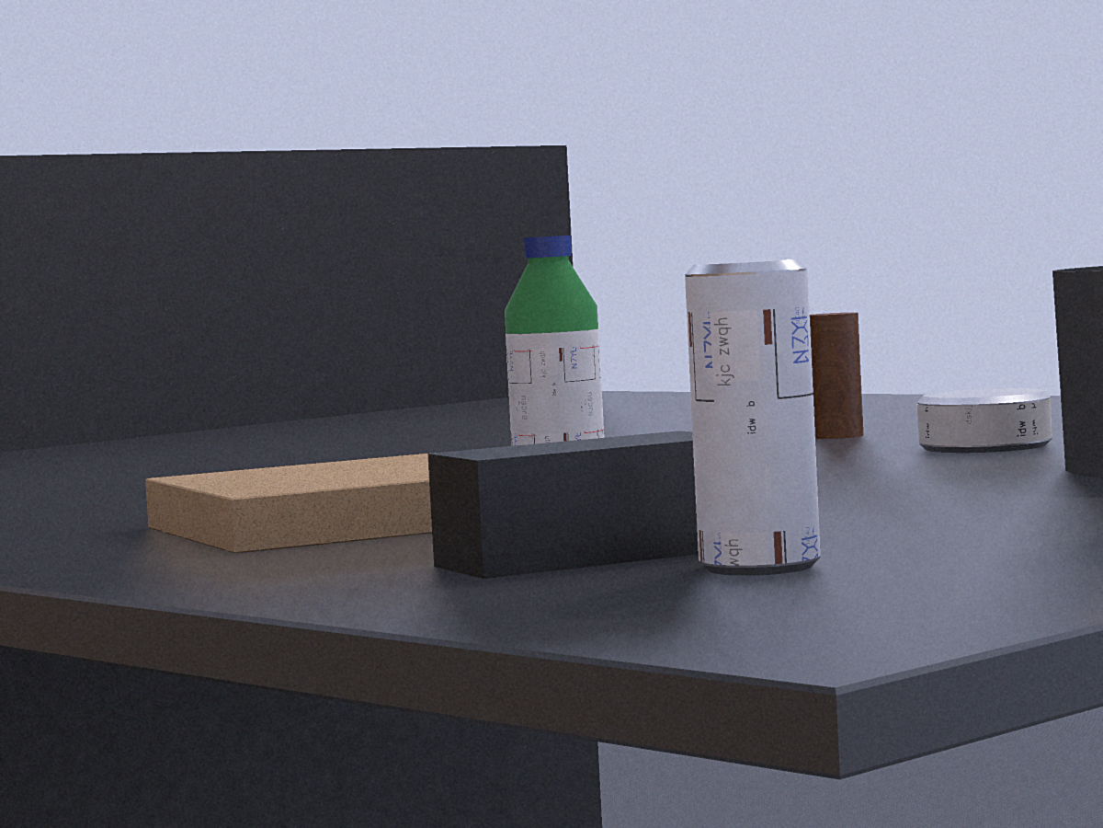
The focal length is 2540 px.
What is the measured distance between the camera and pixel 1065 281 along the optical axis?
1.428 metres

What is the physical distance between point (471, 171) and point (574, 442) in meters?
1.241

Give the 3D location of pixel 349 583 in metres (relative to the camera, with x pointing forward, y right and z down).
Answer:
(1.134, -0.090, 0.076)

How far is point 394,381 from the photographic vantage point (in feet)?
7.690

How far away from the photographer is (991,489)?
54.43 inches

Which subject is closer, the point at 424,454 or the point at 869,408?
the point at 424,454

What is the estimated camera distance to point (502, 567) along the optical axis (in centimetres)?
112.9

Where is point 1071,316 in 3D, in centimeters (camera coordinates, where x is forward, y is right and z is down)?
(142.5, 29.2, -5.5)

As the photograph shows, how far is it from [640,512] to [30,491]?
2.147 feet

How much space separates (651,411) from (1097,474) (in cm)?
75.6

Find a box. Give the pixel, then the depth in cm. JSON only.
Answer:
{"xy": [295, 504], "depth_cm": 128.4}

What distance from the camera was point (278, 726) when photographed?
88.91 inches

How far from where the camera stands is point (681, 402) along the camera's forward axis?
87.90 inches

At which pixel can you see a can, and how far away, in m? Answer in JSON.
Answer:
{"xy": [984, 420], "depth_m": 1.599}

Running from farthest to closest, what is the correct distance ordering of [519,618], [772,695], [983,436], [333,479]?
1. [983,436]
2. [333,479]
3. [519,618]
4. [772,695]

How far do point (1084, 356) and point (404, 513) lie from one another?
1.300 ft

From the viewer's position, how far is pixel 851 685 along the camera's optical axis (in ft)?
2.692

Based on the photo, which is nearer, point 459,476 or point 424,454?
point 459,476

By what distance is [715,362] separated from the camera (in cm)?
108.5
